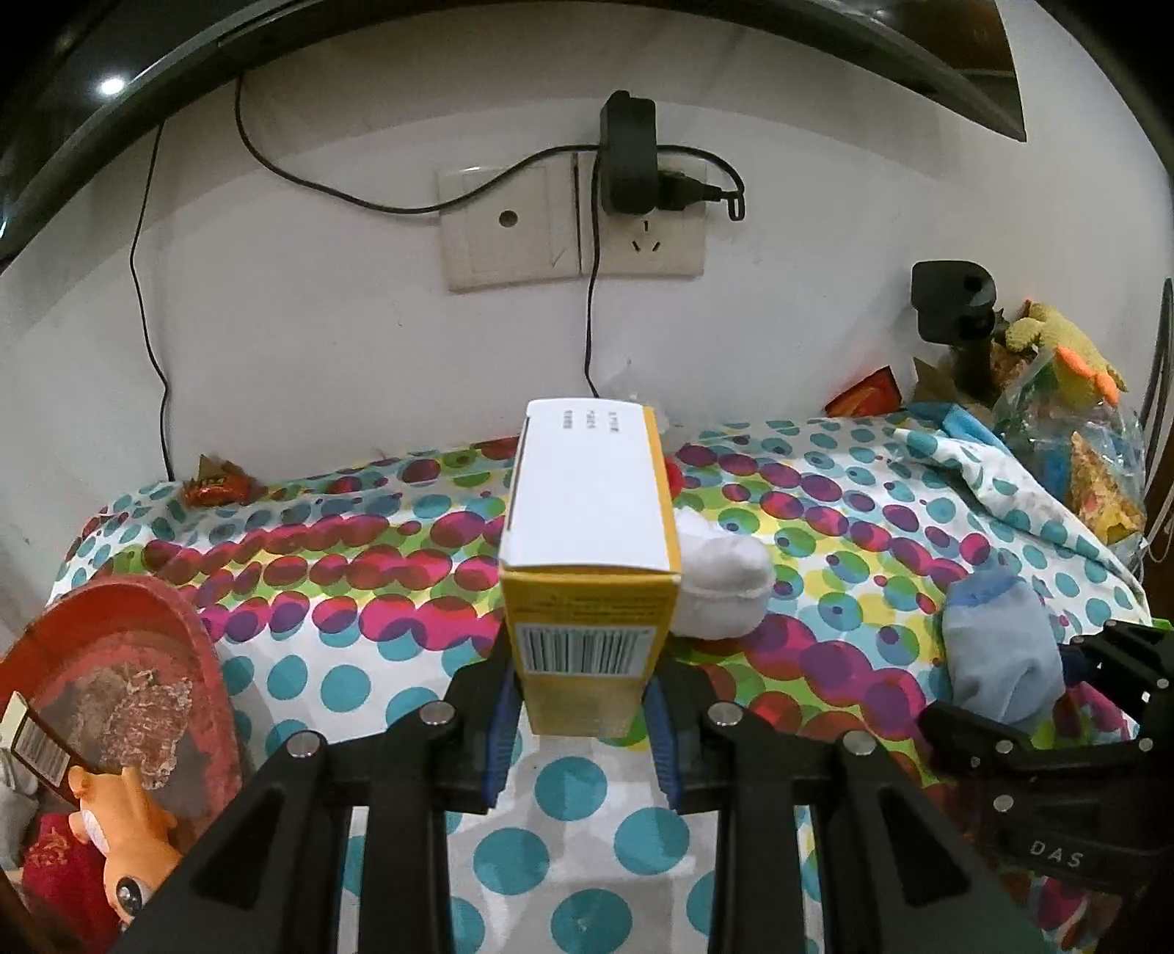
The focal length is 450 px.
Query: How wide should I open the fingers to get around the yellow box at column 588, row 541 in cm? Round it. Answer in JSON.
Result: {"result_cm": 3}
Query: Determine the distance from the dotted cloth at column 344, row 594 to the yellow box at column 588, row 541. Report lengths in cm. Round it. Answer in JSON.
Result: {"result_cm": 19}
Query: Which one is less deep in the scene, the dotted cloth at column 344, row 594 or the yellow box at column 588, row 541? Answer in JSON.
Result: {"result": "yellow box"}
